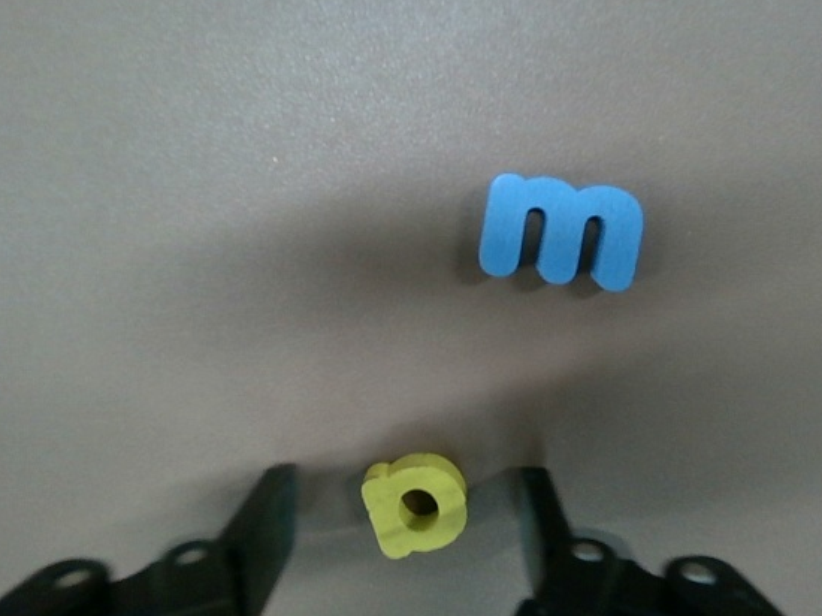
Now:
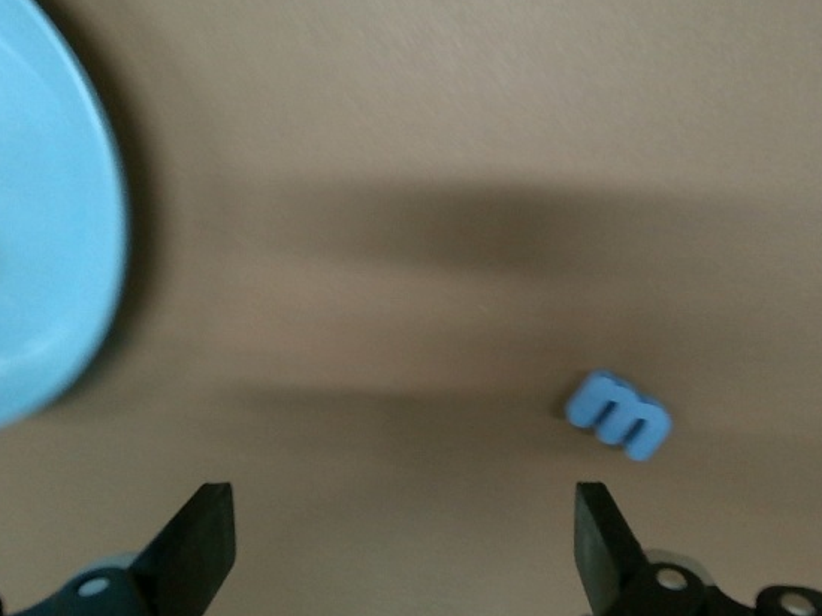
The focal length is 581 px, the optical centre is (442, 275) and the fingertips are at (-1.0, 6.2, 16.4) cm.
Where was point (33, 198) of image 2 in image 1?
out of view
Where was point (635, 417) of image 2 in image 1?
[583, 219]
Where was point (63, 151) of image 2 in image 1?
out of view
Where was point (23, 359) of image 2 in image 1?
out of view
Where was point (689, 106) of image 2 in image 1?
out of view
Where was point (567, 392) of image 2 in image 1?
[470, 236]
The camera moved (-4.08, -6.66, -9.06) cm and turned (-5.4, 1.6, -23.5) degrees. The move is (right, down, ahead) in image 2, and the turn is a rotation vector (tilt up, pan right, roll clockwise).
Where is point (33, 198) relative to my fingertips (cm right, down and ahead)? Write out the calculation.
Match in image 1: out of view, so can't triangulate
Depth ~ 21.8 cm
Right of the camera ~ -15.5 cm
Down from the camera ~ -2.9 cm
From the fingertips = (right, down, depth) - fingertips = (-15.5, -2.9, 21.8) - (-1.0, 6.2, 16.4) = (-14.5, -9.1, 5.4) cm
Is that point where the fingertips would close? no
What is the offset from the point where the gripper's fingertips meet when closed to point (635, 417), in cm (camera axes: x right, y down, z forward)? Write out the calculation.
Match in image 1: (583, 219)
Lens distortion: small
Without the rotation = (583, 219) rotated by (5.4, -1.6, 23.5) degrees = (589, 223)
Shift in y = 223 - 417 = -194 px
Pixels from centre = 223 - 275 = -52 px
Depth = (focal length * move down - pixels from centre * move ahead) / shift = (581 * (-6.66) - (-52) * (-9.06)) / (-194) = (-3869.46 - 471.12) / (-194) = -4340.58 / (-194) = 22.4 cm
Right of the camera = (x - centre x) * depth / focal length = (635 - 442) * 22.4 / 581 = 7.4 cm
Down from the camera = (y - centre y) * depth / focal length = (417 - 275) * 22.4 / 581 = 5.5 cm
From the fingertips = (right, down, depth) - fingertips = (7.4, 5.5, 22.4) - (-1.0, 6.2, 16.4) = (8.4, -0.7, 6.0) cm
Is that point where the fingertips would close? no
